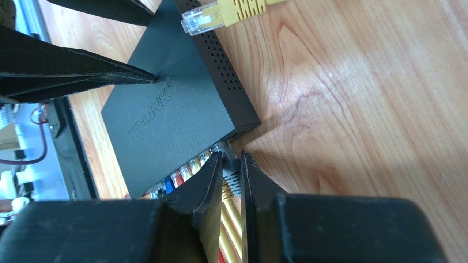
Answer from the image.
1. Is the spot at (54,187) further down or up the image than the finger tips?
Down.
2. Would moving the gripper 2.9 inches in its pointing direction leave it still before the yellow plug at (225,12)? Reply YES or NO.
NO.
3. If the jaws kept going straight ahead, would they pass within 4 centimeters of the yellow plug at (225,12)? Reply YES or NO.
NO.
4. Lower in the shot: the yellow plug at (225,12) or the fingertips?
The fingertips.
